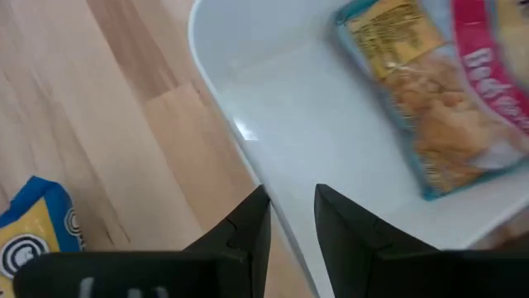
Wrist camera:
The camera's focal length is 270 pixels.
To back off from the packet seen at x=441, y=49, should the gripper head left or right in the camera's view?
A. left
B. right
A
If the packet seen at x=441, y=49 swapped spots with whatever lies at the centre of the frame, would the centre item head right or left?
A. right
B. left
A
